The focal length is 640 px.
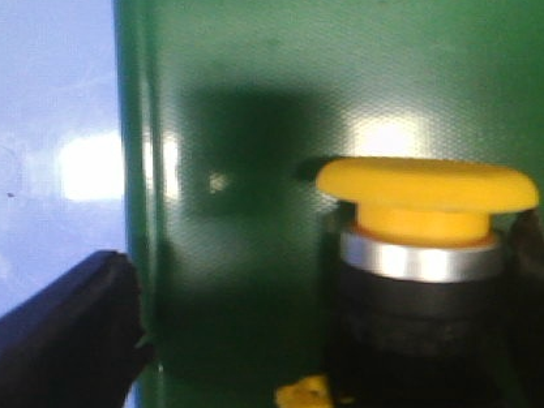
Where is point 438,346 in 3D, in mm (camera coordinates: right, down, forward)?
(26, 22, 102)

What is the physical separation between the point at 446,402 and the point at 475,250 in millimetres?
24

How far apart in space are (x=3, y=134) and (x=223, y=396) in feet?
0.362

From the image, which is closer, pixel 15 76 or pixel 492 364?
pixel 492 364

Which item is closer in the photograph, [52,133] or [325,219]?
[325,219]

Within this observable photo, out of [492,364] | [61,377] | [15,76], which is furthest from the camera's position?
[15,76]

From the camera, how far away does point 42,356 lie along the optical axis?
0.085 metres

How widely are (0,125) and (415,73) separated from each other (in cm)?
13.0

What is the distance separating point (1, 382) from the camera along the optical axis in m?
0.078

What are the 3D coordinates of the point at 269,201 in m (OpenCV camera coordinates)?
(-0.001, -0.001, 0.137)

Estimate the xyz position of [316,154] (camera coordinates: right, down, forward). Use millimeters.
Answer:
(9, -11, 136)

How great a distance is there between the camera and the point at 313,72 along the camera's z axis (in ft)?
0.441

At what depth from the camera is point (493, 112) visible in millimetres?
134

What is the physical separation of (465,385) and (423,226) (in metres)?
0.025

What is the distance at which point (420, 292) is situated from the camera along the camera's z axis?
0.102 metres

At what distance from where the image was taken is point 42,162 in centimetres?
20.0

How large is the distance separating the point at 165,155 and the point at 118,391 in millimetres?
49

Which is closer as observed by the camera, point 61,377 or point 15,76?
point 61,377

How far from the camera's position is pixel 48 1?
0.643 ft

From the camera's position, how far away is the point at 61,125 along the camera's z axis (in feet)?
0.653

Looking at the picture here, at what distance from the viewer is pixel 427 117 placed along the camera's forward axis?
0.135 metres

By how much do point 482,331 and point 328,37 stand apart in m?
0.067

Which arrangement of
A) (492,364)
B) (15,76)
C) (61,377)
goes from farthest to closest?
(15,76)
(492,364)
(61,377)
